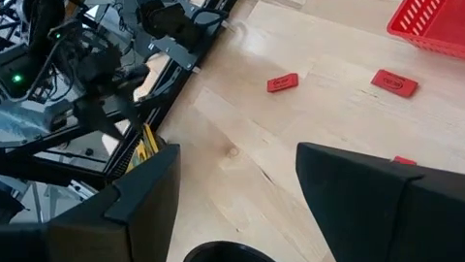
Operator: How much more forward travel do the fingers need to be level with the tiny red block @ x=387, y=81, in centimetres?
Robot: Roughly 26cm.
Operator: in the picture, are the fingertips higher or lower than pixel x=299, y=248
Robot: In the picture, the fingertips appear higher than pixel x=299, y=248.
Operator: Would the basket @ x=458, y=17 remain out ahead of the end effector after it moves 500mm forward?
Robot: No.
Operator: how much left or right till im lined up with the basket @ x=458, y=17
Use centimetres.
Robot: From here, 26cm to the right.
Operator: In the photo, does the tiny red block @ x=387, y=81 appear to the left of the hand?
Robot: No.
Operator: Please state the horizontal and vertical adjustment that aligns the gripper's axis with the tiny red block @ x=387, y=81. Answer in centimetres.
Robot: It's 20cm to the right and 5cm down.
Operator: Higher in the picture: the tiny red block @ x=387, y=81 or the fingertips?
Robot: In the picture, the tiny red block @ x=387, y=81 appears higher than the fingertips.
